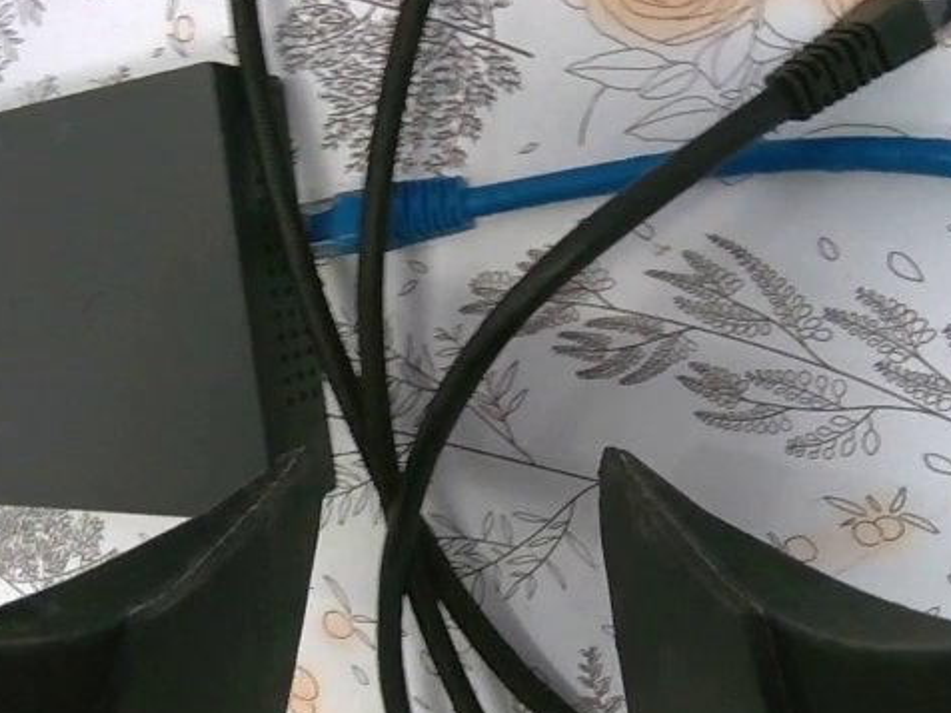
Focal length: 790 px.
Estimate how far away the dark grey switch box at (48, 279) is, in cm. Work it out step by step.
Actual span ≈ 9.8 cm
Endpoints: (6, 111), (106, 511)
Apparent span = √((106 - 6)² + (511 - 111)²) = 412 px
Distance = focal length × actual span / apparent span = 790 × 9.8 / 412 = 18.8 cm
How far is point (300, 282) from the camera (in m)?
0.169
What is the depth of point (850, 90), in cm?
12.2
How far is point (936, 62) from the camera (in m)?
0.132
